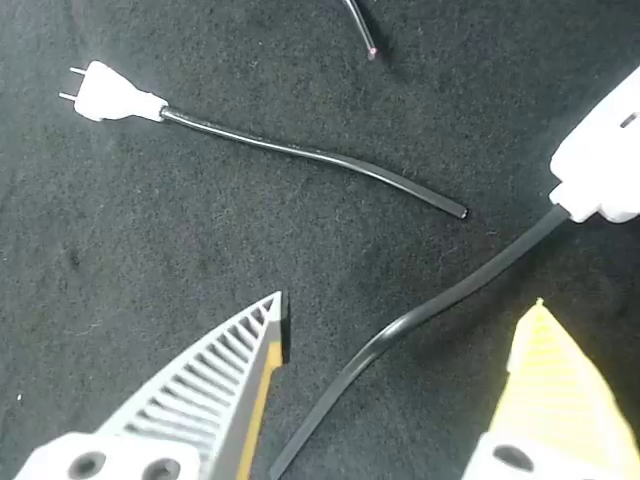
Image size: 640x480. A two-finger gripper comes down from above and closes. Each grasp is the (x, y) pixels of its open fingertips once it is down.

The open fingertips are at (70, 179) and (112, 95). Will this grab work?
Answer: No

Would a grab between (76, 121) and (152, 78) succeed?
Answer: No

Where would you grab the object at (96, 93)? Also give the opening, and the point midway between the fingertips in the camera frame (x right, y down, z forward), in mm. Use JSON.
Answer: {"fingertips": [[94, 143], [133, 57]], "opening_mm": 42, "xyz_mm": [-86, -59, 201]}

